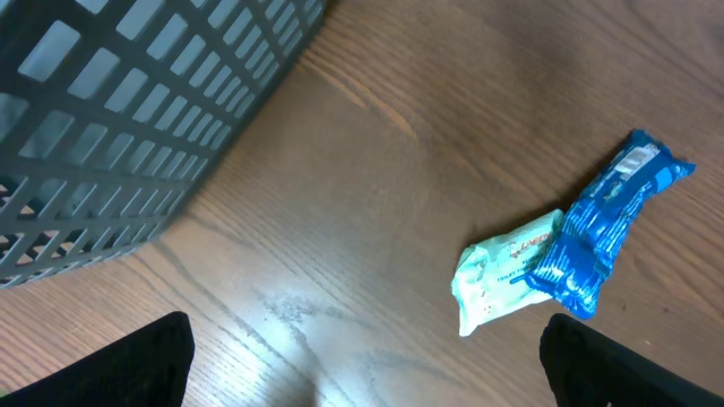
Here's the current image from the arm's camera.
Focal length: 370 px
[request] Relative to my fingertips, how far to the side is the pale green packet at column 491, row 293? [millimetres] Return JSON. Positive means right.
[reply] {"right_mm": 113}
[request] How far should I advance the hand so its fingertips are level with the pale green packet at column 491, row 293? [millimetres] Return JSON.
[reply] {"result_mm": 188}
